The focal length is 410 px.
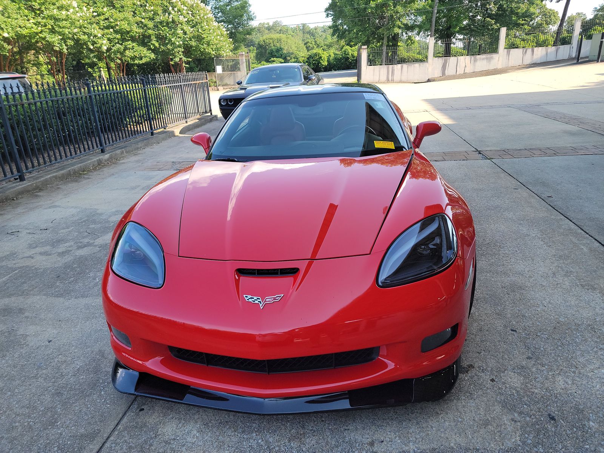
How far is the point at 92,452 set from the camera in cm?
173

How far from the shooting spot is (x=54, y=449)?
1757 mm

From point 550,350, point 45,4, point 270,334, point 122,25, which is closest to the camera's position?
point 270,334

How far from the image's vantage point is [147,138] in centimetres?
958

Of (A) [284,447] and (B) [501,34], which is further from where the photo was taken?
(B) [501,34]

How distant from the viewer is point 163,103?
11.1m

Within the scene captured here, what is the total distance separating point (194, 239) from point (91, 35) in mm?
20471

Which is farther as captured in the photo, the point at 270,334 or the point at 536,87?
the point at 536,87

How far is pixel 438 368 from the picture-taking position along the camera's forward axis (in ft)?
5.58

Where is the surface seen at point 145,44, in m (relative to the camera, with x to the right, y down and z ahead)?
(-9.43, -10.98, 24.89)

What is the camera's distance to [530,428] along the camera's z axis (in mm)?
1698

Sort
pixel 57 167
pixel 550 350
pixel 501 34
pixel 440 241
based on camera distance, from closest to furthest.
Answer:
1. pixel 440 241
2. pixel 550 350
3. pixel 57 167
4. pixel 501 34

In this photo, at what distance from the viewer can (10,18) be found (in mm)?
12977

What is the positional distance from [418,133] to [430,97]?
43.7ft

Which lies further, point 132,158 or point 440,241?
point 132,158

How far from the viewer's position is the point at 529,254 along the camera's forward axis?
3250 mm

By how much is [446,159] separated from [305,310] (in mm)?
5440

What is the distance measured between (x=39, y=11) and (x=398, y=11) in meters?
28.0

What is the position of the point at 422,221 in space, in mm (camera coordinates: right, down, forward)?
(551, -21, 1876)

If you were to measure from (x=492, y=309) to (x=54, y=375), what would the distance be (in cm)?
255

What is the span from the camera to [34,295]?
309cm

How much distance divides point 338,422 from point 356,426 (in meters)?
0.08

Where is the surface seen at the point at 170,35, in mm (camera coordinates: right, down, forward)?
(-7958, -11509, 24844)
